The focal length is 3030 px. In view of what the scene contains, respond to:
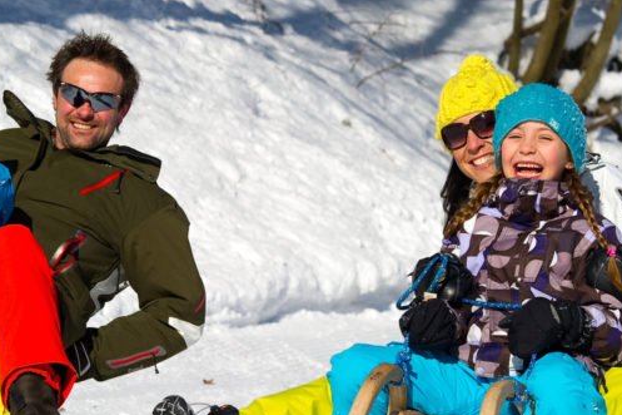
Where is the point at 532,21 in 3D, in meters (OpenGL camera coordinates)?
(1.71, 1.43, -23.41)

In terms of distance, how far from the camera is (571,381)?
20.8 ft

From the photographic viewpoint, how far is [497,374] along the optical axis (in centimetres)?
675

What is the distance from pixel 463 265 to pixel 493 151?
541mm

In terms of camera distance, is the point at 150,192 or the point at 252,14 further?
the point at 252,14

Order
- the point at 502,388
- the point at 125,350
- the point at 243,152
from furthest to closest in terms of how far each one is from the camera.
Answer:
the point at 243,152 → the point at 125,350 → the point at 502,388

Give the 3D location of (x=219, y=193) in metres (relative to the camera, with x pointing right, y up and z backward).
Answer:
(-0.48, 0.07, -15.95)

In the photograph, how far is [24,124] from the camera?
870 cm

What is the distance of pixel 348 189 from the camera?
1731 cm

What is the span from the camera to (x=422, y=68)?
2229 centimetres

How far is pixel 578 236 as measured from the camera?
6.86m

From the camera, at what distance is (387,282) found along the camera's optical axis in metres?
16.1

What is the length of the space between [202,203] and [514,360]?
8.94 metres

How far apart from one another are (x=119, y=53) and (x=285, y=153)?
8894 millimetres

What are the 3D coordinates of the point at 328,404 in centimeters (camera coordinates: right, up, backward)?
(4, -44, -673)

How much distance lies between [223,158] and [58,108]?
8150 millimetres

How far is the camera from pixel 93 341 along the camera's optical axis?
7809 mm

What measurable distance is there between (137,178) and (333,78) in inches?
462

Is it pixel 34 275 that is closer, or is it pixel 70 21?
pixel 34 275

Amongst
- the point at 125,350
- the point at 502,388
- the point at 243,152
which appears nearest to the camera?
the point at 502,388

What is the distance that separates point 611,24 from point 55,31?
20.0ft

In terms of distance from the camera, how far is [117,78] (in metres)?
8.43
